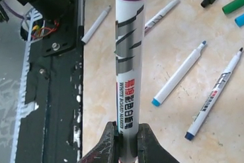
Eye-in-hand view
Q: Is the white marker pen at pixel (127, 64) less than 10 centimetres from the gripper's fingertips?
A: yes
